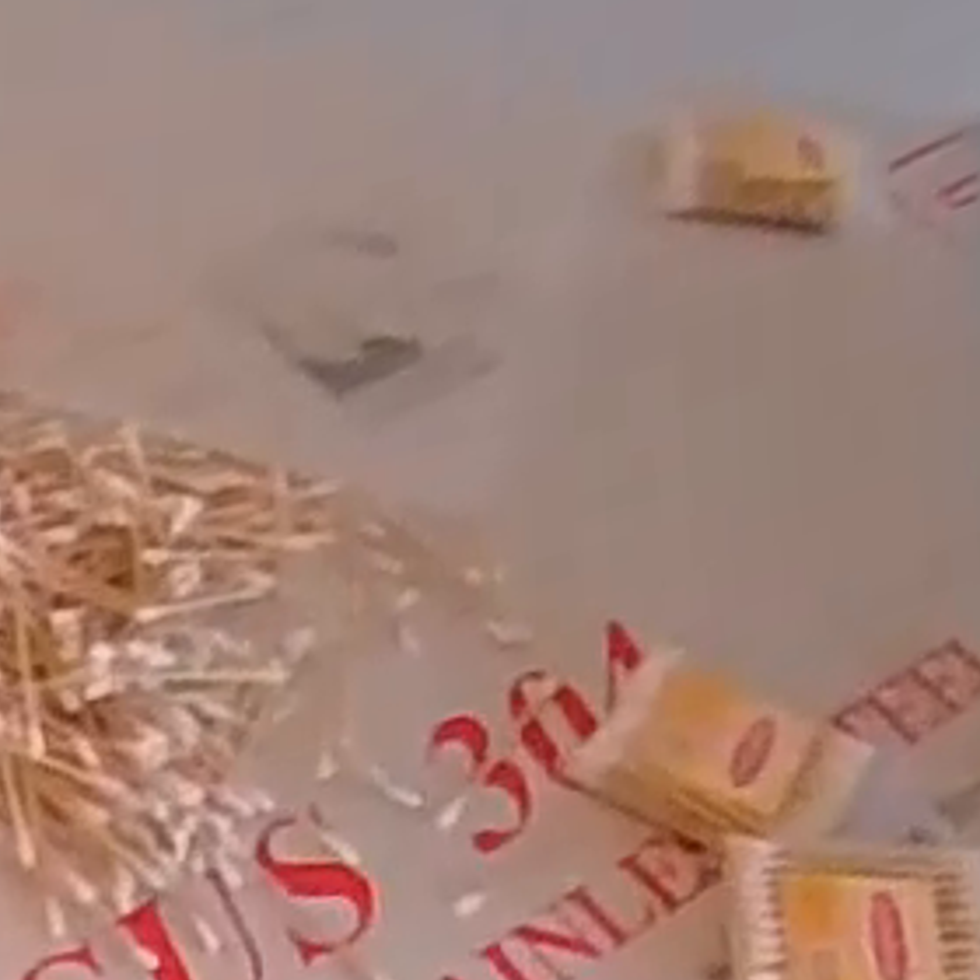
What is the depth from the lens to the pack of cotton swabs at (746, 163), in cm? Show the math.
Edges: (648, 155), (844, 179)
Actual span across the view ~ 7.8 cm
Apparent span = sqrt((844 - 648)**2 + (179 - 155)**2) = 197 px
Focal length ~ 2110 px
Distance from the camera = focal length * actual span / apparent span = 2110 * 7.8 / 197 = 83.5 cm
